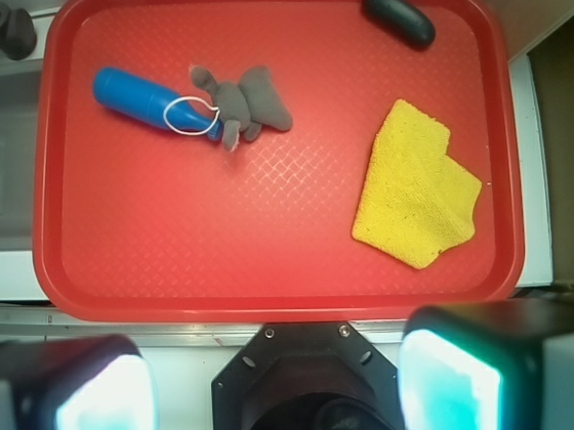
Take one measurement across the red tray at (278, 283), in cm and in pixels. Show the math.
True size ≈ 40.7 cm
Edge pixels: (37, 154), (517, 154)
Size in the image = 517 - 37 = 480 px
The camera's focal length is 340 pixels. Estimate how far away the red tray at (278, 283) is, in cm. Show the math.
Distance from the camera = focal length × true size / size in the image = 340 × 40.7 / 480 = 28.8 cm
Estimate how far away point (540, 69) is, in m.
0.289
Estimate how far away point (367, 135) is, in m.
0.288
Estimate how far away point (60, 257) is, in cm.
27.6
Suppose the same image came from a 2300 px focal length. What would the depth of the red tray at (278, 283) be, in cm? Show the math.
Distance from the camera = focal length × true size / size in the image = 2300 × 40.7 / 480 = 195.0 cm
